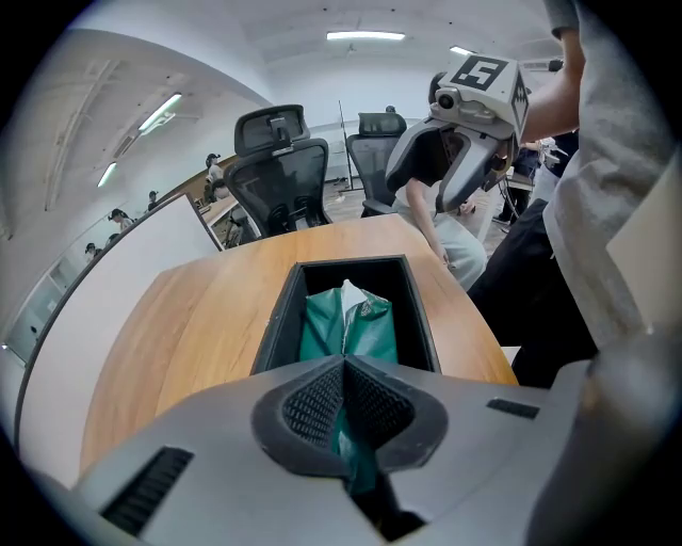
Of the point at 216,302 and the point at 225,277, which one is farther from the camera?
The point at 225,277
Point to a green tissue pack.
351,326
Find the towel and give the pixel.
I can't find the towel in this picture.
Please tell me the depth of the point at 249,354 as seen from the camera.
Approx. 210 millimeters
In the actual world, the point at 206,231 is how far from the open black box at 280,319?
Approx. 1122 millimeters
